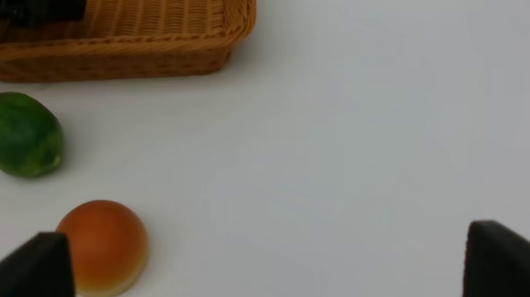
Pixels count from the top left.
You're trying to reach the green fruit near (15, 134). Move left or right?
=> left
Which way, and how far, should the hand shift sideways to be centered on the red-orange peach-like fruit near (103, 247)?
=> 97 mm left
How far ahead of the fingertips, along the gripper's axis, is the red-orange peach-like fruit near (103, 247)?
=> 215 mm
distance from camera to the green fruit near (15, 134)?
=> 438 mm
